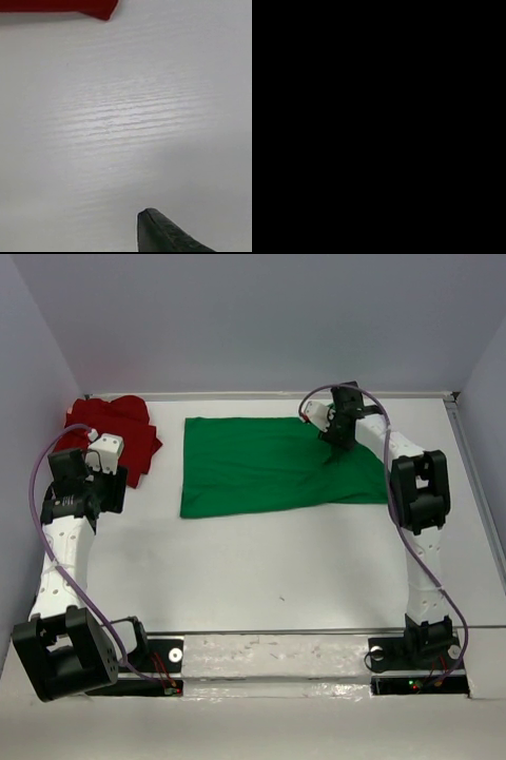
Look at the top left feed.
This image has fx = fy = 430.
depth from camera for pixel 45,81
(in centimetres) Maybe 29.8 centimetres.
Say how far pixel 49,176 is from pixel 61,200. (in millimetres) Approximately 19 millimetres.
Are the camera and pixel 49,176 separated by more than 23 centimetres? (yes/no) Yes
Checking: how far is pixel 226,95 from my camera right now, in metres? It's about 0.286 metres away.
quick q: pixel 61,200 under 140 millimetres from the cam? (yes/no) No
